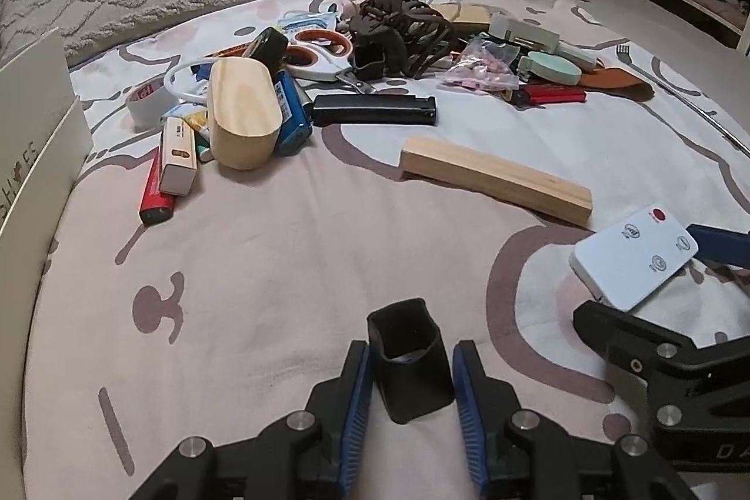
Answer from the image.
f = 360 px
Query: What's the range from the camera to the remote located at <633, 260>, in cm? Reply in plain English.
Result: Looking through the camera, the remote located at <633, 260> is about 14.8 cm away.
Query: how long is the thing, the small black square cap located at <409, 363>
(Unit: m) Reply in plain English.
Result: In the real world, the longest dimension of the small black square cap located at <409, 363> is about 0.038 m.
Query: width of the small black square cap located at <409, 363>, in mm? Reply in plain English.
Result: The width across the small black square cap located at <409, 363> works out to 23 mm.
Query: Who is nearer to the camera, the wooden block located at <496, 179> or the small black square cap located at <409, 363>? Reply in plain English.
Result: From the camera's viewpoint, the closer of the wooden block located at <496, 179> and the small black square cap located at <409, 363> is the small black square cap.
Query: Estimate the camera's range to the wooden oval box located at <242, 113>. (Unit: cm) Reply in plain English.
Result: Looking through the camera, the wooden oval box located at <242, 113> is about 16.7 cm away.
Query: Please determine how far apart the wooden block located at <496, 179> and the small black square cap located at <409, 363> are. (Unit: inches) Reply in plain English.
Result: A straight line from the wooden block located at <496, 179> to the small black square cap located at <409, 363> would be 3.9 in long.
